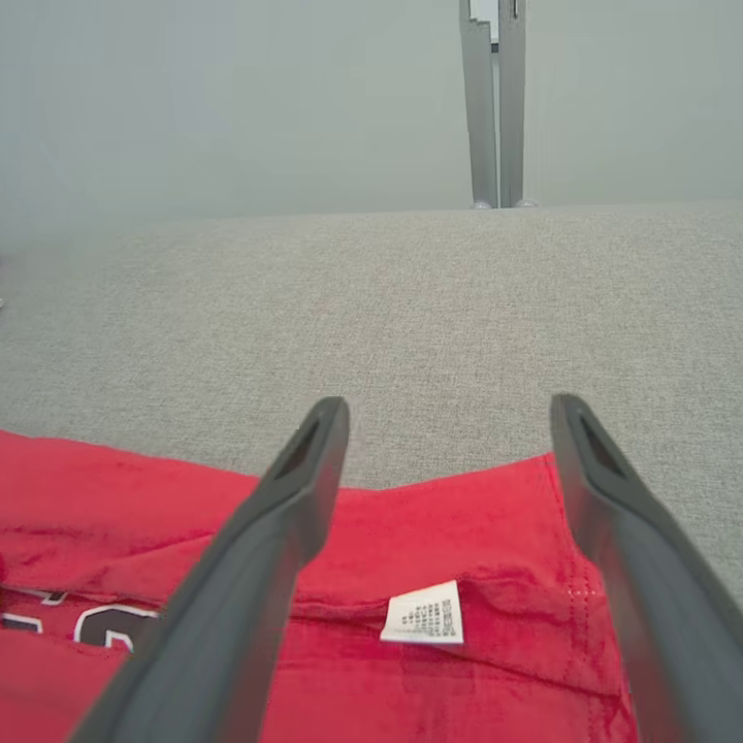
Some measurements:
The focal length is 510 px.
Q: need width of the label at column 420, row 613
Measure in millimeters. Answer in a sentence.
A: The estimated width of the label at column 420, row 613 is 26 mm.
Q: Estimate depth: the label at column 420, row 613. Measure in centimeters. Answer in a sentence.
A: From where the picture was taken, the label at column 420, row 613 is about 17.4 cm away.
